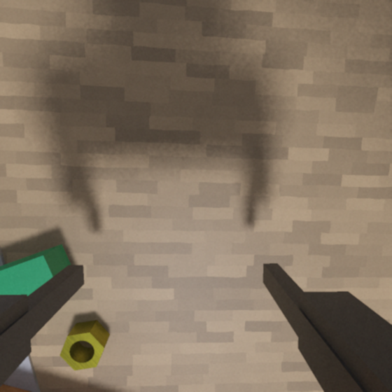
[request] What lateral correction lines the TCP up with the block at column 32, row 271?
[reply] 8.5 centimeters left
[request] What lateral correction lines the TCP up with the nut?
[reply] 6.9 centimeters left
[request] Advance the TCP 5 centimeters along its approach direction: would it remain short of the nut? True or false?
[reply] false
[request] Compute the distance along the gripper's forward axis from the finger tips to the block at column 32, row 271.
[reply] 1.1 centimeters
